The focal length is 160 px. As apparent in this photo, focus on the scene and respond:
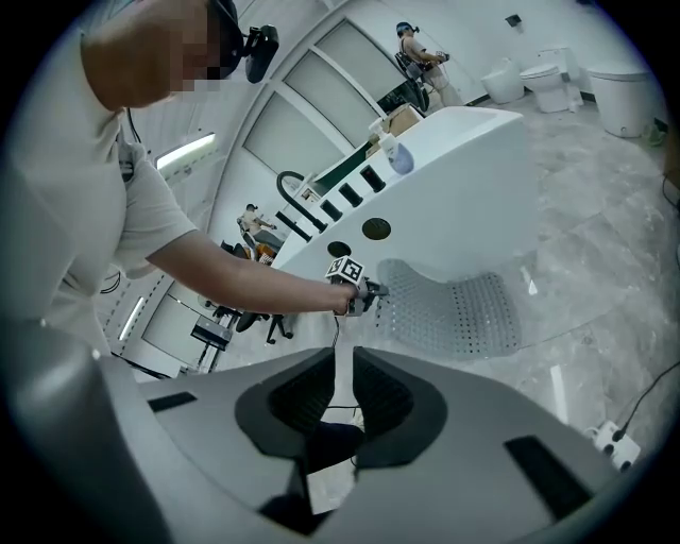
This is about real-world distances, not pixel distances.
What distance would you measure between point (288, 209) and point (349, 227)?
3.461 metres

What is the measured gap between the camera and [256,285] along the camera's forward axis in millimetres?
302

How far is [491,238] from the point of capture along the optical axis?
476mm

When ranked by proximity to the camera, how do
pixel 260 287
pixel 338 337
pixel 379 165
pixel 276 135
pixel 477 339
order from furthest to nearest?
pixel 276 135
pixel 338 337
pixel 379 165
pixel 477 339
pixel 260 287

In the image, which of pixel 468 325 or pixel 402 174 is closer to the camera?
pixel 402 174

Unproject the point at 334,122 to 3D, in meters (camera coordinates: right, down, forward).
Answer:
(-0.166, -2.829, 2.426)

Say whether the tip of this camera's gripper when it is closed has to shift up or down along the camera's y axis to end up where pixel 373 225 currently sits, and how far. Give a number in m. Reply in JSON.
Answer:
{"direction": "up", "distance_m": 0.218}

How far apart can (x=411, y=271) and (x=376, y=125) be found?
56.3 centimetres

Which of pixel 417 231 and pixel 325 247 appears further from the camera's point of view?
pixel 325 247

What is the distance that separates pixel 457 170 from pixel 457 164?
0.019m

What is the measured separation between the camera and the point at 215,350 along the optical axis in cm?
365.3

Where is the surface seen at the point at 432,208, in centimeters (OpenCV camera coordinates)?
(29.0, -20.0, 46.1)

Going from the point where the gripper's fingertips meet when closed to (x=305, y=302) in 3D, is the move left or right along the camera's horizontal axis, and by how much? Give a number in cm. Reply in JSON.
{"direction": "left", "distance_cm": 7.9}

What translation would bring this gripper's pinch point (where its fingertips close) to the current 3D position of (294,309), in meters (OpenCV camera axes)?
(-0.103, 0.036, 0.249)

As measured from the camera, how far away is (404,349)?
27.59 inches

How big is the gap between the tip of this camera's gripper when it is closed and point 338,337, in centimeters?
102.7

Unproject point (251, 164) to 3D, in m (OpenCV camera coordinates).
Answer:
(-2.179, -2.544, 3.116)

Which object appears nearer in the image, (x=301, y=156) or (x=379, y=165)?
(x=379, y=165)

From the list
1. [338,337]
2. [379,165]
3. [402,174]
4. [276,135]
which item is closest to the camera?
[402,174]

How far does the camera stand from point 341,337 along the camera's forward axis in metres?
1.031

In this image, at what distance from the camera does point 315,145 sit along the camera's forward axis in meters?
2.786

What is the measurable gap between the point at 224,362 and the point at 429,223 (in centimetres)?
438.1

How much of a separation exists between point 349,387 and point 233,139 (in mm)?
4642

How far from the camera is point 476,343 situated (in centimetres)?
48.6

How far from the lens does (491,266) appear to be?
57.1 centimetres

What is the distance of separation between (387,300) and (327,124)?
3462 millimetres

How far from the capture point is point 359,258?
726mm
